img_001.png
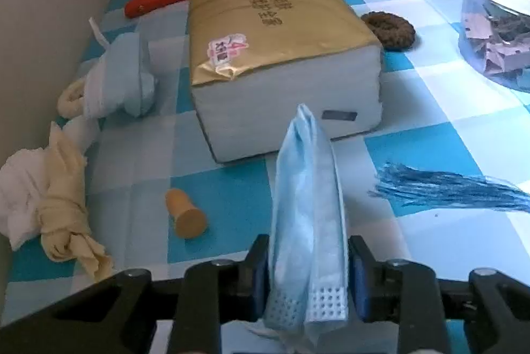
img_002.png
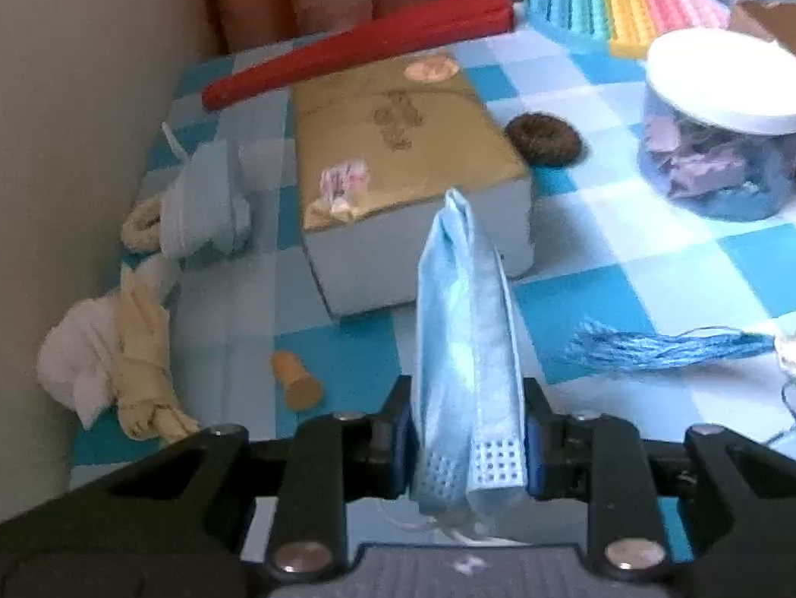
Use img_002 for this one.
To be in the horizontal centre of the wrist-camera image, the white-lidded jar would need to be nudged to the left.
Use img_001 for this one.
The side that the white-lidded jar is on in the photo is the right.
